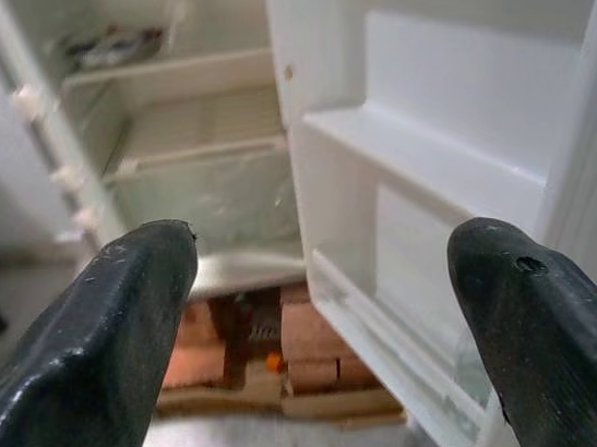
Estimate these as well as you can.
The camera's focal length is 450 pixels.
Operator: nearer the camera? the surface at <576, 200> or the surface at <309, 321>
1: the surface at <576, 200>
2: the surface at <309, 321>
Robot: 1
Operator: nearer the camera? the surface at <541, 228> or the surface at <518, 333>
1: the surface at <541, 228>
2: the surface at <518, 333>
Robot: 2
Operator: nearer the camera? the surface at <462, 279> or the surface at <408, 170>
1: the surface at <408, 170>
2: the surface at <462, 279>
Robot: 2
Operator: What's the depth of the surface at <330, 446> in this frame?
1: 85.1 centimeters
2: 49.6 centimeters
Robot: 1
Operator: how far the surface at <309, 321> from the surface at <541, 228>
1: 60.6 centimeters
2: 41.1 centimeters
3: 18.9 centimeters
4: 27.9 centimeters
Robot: 1
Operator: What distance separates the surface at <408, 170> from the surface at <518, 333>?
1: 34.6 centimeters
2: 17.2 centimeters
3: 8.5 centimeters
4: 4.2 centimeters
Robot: 1
